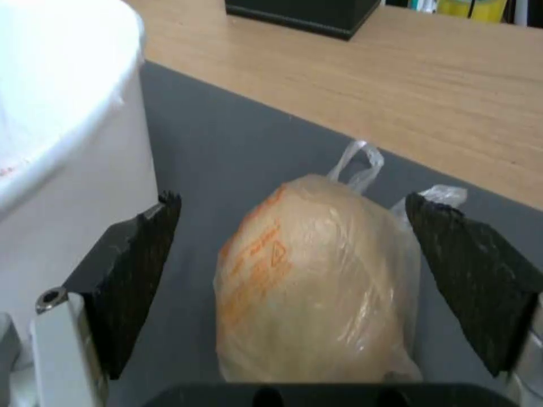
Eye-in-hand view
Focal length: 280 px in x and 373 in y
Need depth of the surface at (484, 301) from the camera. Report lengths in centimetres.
I'd estimate 8.2cm.

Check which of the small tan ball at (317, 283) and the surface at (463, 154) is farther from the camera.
It's the surface at (463, 154).

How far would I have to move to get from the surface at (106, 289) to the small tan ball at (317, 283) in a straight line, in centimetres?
About 6.7cm.

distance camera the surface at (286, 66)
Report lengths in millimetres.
Estimated at 300mm.

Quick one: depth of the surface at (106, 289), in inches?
It's 2.9in away.

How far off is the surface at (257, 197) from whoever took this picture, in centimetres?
It's about 19.3cm away.

